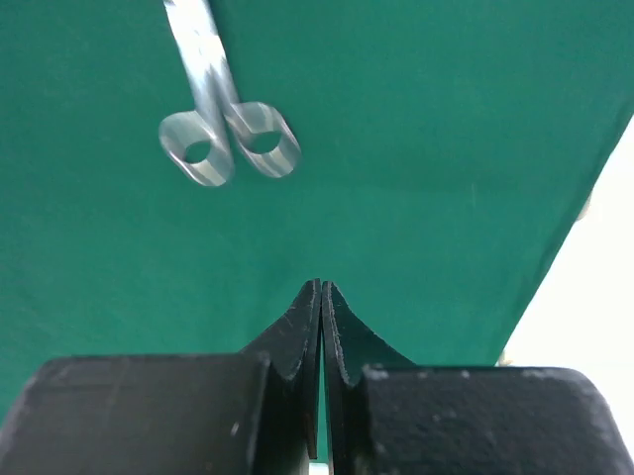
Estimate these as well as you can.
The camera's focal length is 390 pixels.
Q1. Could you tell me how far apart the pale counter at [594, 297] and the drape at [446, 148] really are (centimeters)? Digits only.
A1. 14.1

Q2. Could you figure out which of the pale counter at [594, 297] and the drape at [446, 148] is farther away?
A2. pale counter

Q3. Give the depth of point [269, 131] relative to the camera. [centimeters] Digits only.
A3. 18.2

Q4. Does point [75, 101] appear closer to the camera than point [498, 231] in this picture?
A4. Yes

